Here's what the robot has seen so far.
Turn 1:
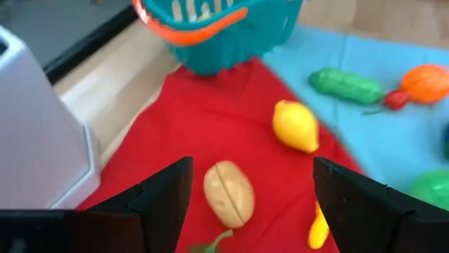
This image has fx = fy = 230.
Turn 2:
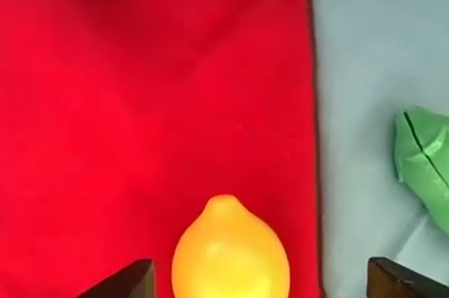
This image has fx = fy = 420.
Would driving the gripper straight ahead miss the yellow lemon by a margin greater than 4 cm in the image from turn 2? No
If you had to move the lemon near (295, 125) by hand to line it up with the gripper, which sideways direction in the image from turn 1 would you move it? left
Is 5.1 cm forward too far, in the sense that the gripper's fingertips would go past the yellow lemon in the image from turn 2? Yes
